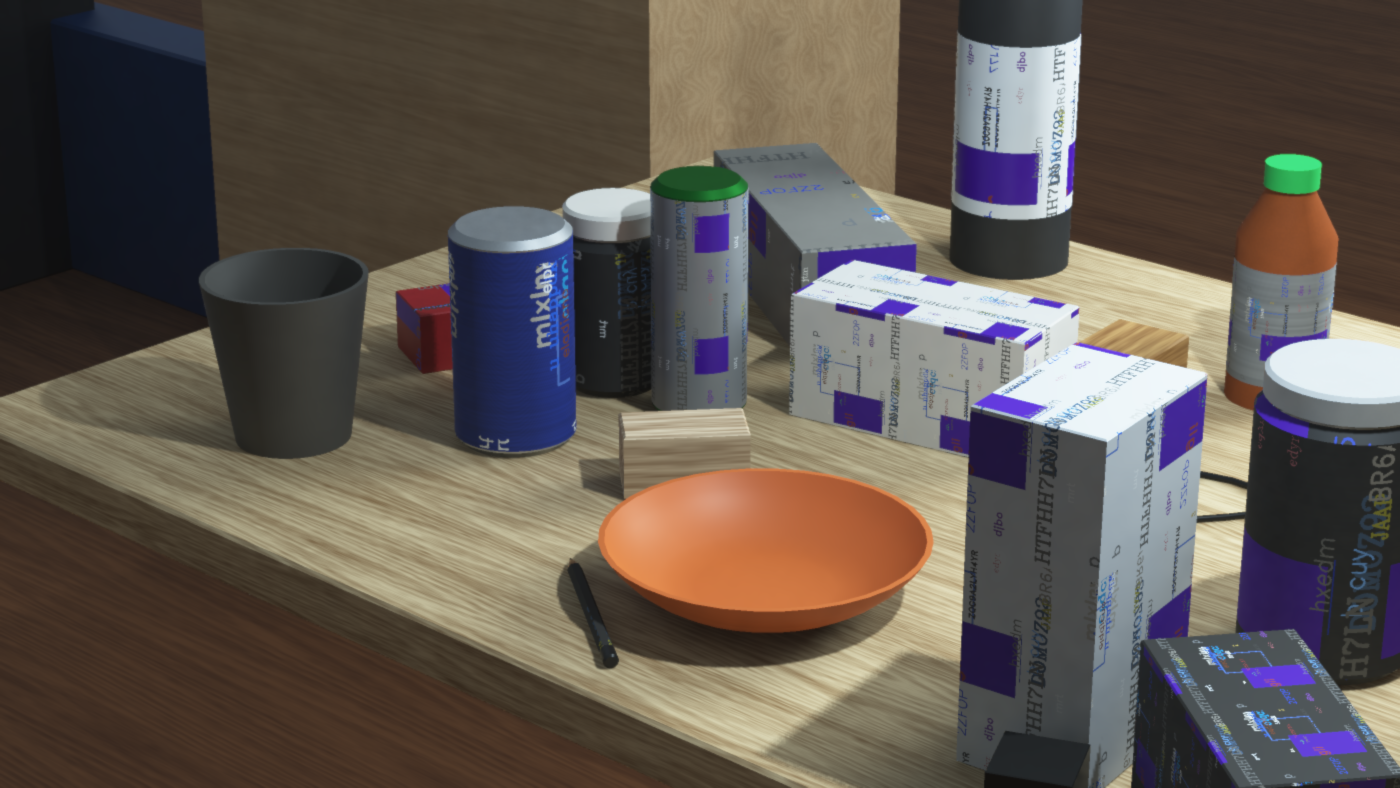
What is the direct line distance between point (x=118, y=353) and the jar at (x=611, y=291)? 6.1ft
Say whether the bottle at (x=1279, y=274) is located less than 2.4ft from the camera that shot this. no
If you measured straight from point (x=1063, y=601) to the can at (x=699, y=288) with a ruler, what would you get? 1.4ft
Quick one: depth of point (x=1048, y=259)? 5.7ft
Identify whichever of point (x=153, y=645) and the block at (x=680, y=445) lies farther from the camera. point (x=153, y=645)
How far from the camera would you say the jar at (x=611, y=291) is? 5.0ft
